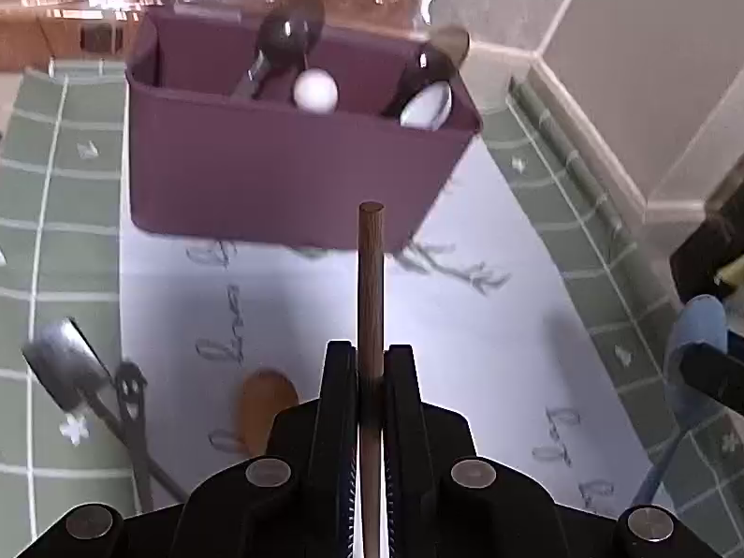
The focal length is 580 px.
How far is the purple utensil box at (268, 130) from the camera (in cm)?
30.5
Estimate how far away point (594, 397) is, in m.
0.336
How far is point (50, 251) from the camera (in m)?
0.287
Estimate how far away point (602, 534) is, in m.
0.060
